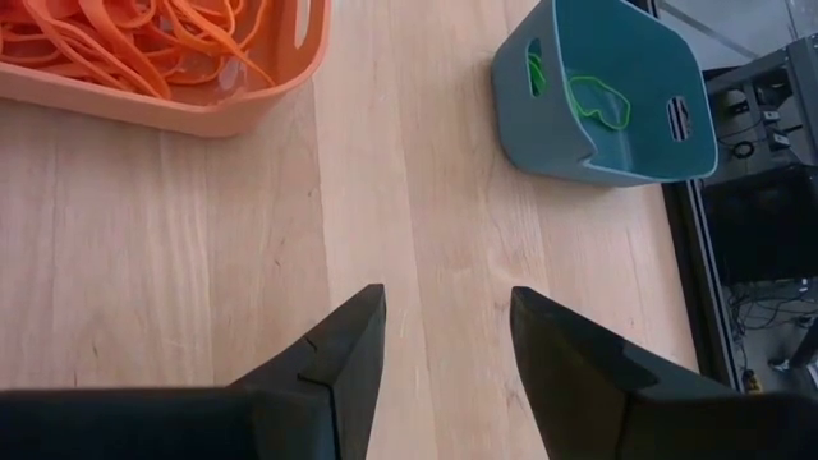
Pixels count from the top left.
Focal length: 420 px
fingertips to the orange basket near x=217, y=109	9.2 cm
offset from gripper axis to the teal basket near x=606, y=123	right: 13.5 cm and up: 2.3 cm
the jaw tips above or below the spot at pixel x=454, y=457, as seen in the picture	above
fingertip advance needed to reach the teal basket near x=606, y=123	22.4 cm
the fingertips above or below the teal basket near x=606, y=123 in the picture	below
